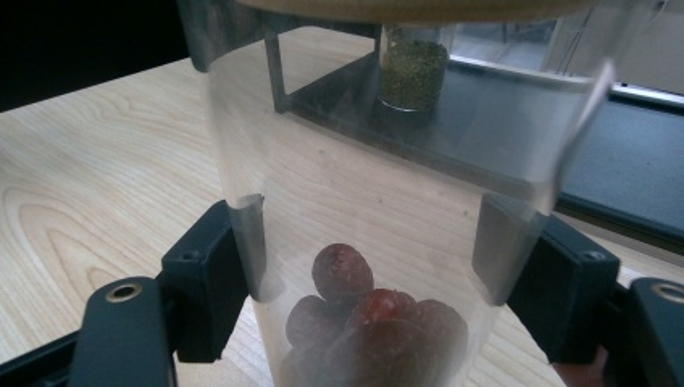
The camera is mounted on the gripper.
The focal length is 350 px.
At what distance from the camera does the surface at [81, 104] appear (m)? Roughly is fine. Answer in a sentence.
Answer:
Measured from the camera, the surface at [81, 104] is 0.34 m away.
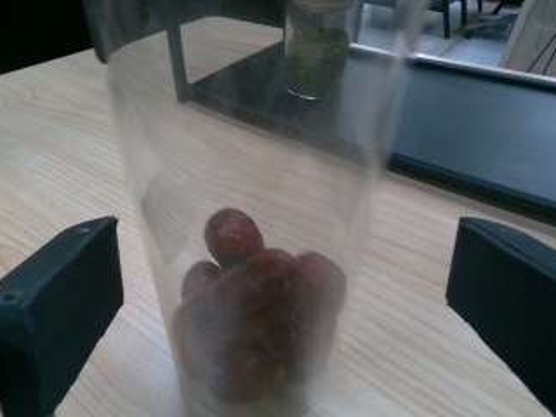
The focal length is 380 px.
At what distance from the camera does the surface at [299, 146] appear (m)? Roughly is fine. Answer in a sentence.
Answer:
Measured from the camera, the surface at [299, 146] is 0.07 m away.
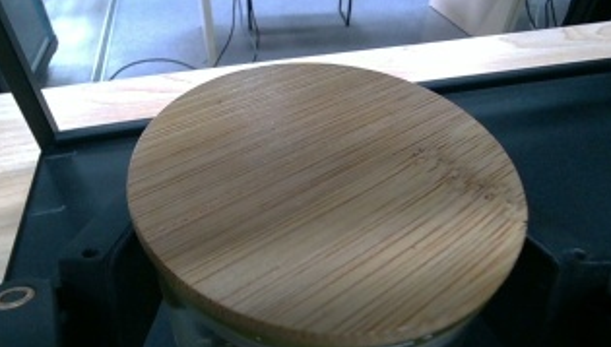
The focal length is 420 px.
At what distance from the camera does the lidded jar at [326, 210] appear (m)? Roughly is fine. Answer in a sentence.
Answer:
Measured from the camera, the lidded jar at [326, 210] is 0.06 m away.
